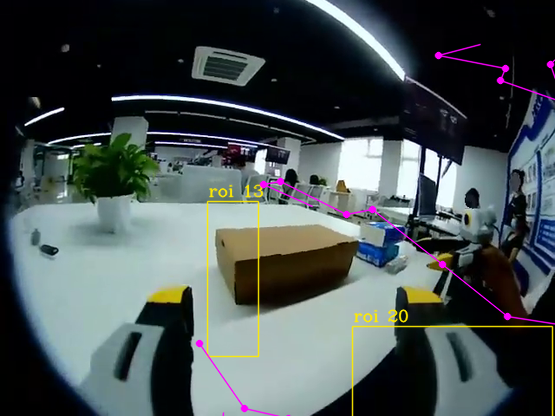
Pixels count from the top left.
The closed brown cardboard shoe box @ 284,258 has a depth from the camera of 0.31 meters.
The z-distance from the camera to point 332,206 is 5.03 meters.
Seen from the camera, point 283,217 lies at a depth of 0.99 meters.
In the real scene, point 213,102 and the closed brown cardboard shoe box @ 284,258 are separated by 4.19 meters, point to point.
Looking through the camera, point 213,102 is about 3.27 meters away.
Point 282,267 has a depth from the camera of 0.31 meters.
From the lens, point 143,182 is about 0.46 meters away.
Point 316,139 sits 5.70 meters from the camera.
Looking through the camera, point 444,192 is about 2.96 meters away.
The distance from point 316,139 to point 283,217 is 5.35 meters.
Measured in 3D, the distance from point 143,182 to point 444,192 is 4.63 meters.
